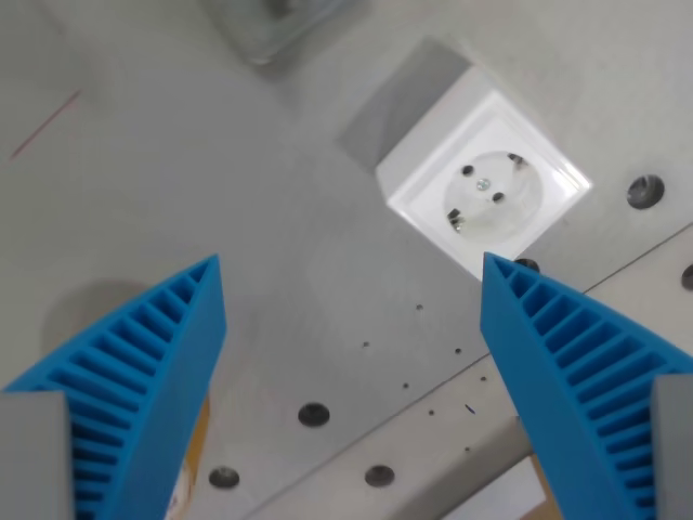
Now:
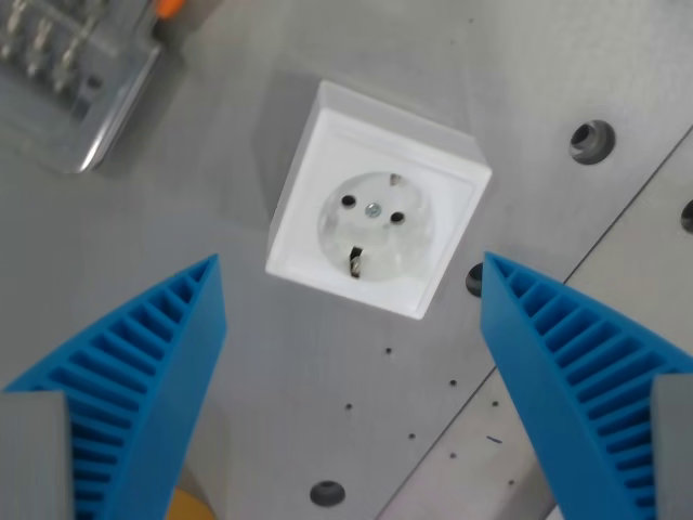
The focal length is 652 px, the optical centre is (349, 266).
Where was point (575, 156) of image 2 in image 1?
[627, 199]
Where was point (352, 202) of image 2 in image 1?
[470, 171]
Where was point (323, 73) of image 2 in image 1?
[473, 58]
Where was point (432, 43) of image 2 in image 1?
[566, 69]
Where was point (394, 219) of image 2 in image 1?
[495, 197]
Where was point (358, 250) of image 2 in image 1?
[457, 212]
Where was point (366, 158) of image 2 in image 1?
[512, 140]
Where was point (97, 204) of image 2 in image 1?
[240, 98]
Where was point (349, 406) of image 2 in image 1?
[365, 344]
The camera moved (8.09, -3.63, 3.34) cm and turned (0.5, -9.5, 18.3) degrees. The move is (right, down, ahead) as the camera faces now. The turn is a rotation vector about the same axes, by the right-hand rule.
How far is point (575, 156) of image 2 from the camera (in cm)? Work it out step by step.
Match in image 1: (627, 199)
Lens distortion: small
Without the rotation = (627, 199) rotated by (-0.5, 9.5, -18.3) degrees = (725, 90)
Parallax in x = 725 − 575 = 150 px
Pixels from centre = 725 − 349 = 376 px
Depth = (focal length × move right − pixels from centre × move ahead) / parallax = (652 × 8.09 − 376 × 3.34) / 150 = (5274.68 − 1255.84) / 150 = 4018.84 / 150 = 26.8 cm
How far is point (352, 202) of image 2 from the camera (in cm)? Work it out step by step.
Match in image 1: (470, 171)
Lens distortion: small
Without the rotation = (470, 171) rotated by (-0.5, 9.5, -18.3) degrees = (547, 121)
Parallax in x = 547 − 352 = 195 px
Pixels from centre = 547 − 349 = 198 px
Depth = (focal length × move right − pixels from centre × move ahead) / parallax = (652 × 8.09 − 198 × 3.34) / 195 = (5274.68 − 661.32) / 195 = 4613.36 / 195 = 23.7 cm
